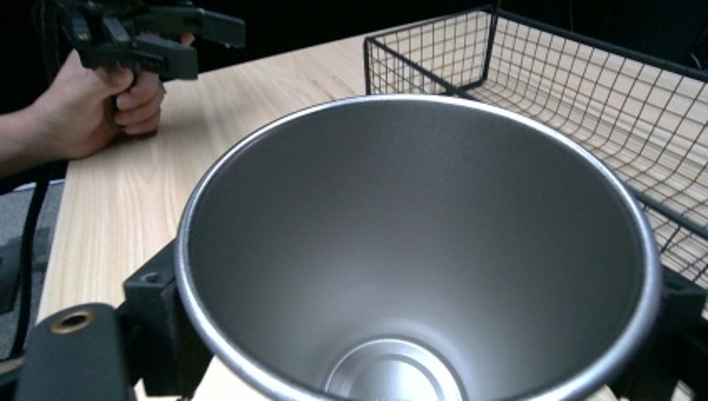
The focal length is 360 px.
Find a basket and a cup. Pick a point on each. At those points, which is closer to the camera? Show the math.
Basket: at (583, 109), depth ≈ 34.3 cm
Cup: at (418, 274), depth ≈ 11.2 cm
Depths: 11.2 < 34.3
Answer: cup
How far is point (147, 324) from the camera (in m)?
0.063
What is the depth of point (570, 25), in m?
1.353
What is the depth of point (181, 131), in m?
0.367
